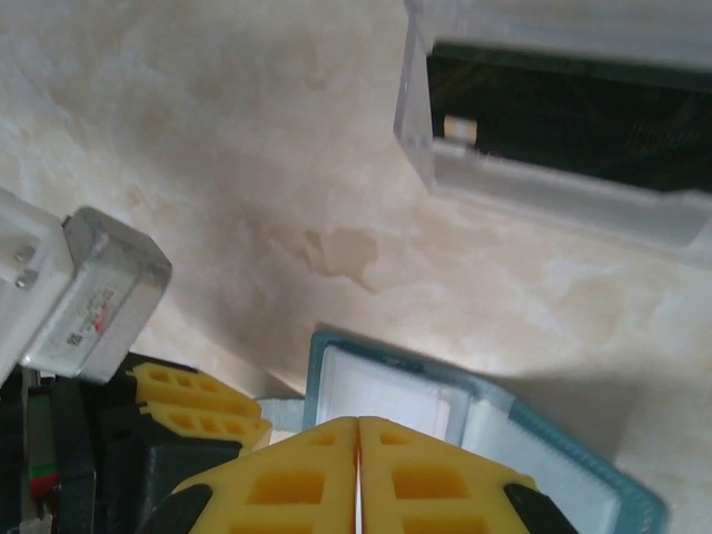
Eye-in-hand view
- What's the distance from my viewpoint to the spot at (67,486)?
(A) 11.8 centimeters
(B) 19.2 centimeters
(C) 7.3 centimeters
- A
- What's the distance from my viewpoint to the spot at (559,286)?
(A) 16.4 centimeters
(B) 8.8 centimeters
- A
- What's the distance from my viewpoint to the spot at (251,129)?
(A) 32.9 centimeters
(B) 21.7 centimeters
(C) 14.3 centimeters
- B
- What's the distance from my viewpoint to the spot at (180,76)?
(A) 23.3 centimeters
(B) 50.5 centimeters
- A
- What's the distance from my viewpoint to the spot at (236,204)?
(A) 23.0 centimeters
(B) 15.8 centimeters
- A
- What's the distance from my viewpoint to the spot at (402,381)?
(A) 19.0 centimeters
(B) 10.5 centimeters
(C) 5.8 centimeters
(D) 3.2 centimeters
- A
